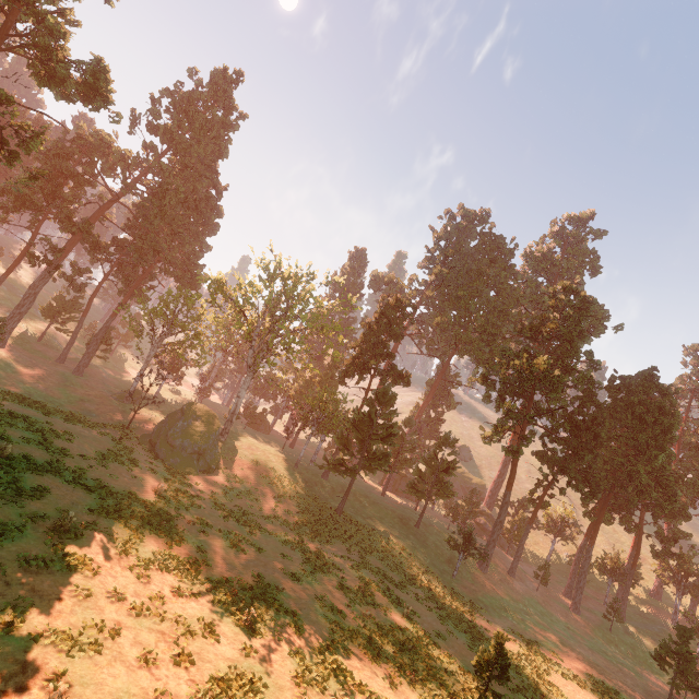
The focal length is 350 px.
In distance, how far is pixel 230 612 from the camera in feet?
52.0

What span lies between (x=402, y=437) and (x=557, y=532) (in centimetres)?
3121

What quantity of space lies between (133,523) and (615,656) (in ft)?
151

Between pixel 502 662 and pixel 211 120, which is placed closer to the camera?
pixel 502 662

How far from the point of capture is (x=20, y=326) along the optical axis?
44.2 metres

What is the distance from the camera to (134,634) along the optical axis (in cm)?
1201

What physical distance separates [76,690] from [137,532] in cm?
894

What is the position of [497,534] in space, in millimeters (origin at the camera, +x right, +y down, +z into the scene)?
(16382, 20492, 38688)

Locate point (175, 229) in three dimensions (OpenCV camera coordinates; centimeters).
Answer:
(-2059, -1414, 4131)

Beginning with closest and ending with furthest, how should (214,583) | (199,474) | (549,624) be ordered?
(214,583), (199,474), (549,624)

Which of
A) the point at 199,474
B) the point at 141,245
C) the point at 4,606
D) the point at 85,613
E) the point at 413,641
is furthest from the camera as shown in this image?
the point at 141,245

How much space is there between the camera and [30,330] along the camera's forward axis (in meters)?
45.6

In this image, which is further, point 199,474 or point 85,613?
point 199,474

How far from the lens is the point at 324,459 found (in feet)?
121

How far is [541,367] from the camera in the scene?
122 ft

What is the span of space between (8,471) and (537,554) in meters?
67.6

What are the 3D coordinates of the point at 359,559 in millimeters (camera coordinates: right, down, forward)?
(865, 17530, 29141)

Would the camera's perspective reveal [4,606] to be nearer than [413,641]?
Yes

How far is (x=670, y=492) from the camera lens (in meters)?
39.9

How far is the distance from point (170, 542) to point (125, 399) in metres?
26.0

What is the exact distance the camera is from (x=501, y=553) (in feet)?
154

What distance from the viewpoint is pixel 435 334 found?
65.5m

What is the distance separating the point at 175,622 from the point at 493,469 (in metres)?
76.8
